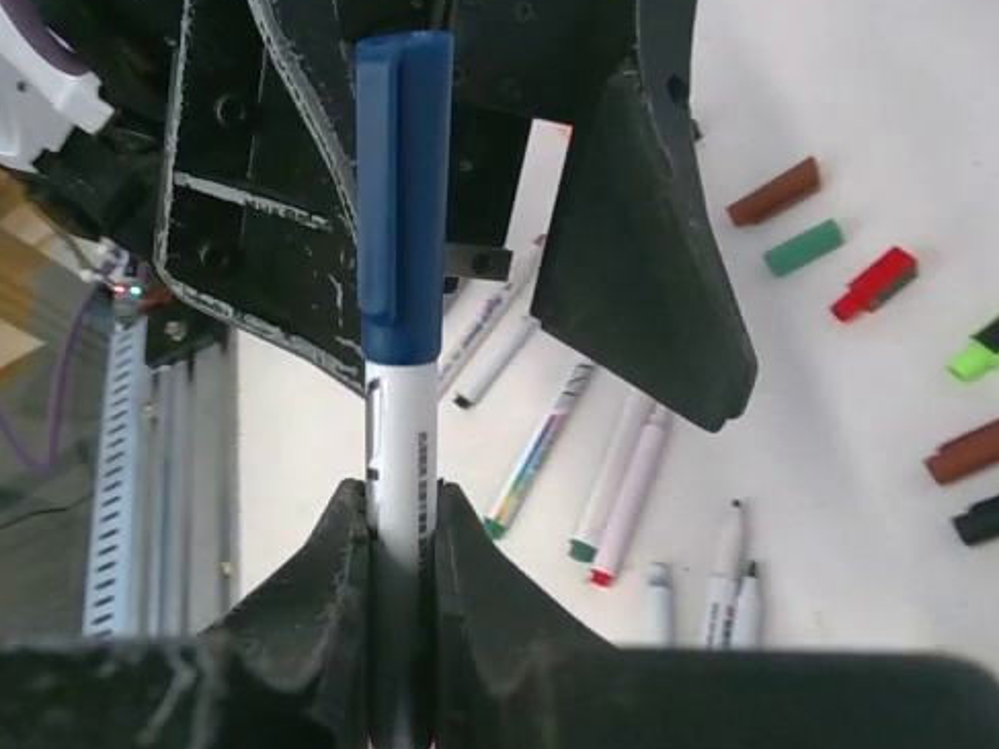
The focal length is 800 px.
point-to-point distance the blue cap at pixel (403, 70)–the white pen at pixel (630, 499) ... 11in
the blue cap at pixel (403, 70) depth from viewpoint ... 4in
the white pen at pixel (630, 499) camera depth ... 13in
